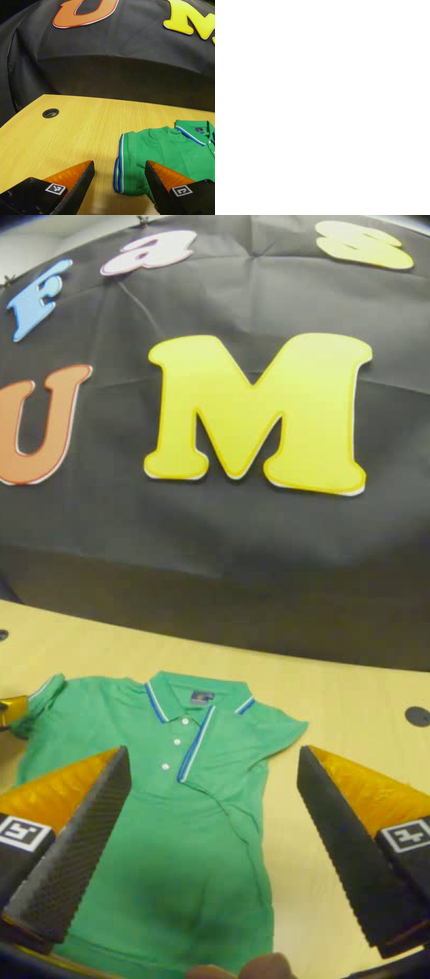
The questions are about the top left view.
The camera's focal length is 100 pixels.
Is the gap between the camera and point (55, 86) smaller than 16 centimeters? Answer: No.
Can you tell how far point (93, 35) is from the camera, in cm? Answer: 23.4 centimeters.
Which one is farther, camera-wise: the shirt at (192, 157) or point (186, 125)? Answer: Point (186, 125).
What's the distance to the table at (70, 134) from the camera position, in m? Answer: 0.211 meters.
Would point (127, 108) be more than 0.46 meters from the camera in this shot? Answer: No.
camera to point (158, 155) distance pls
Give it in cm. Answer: 15.7 centimeters.
